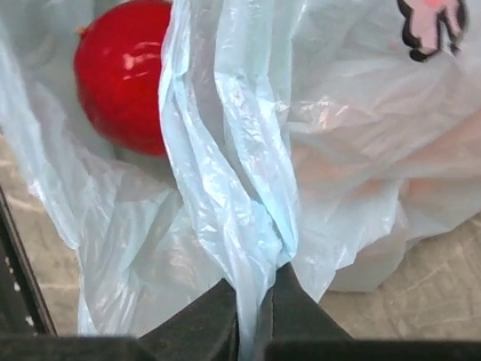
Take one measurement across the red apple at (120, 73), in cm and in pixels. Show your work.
Physical span ≈ 6.6 cm
Opposite edges: (117, 144), (123, 4)
Span in pixels = √((123 − 117)² + (144 − 4)²) = 140 px
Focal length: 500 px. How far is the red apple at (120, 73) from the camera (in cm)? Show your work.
Depth = focal length × physical span / span in pixels = 500 × 6.6 / 140 = 23.6 cm
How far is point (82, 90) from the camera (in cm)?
24.0
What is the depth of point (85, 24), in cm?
27.2
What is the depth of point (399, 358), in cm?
3.3
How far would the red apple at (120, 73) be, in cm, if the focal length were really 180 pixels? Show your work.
Depth = focal length × physical span / span in pixels = 180 × 6.6 / 140 = 8.5 cm
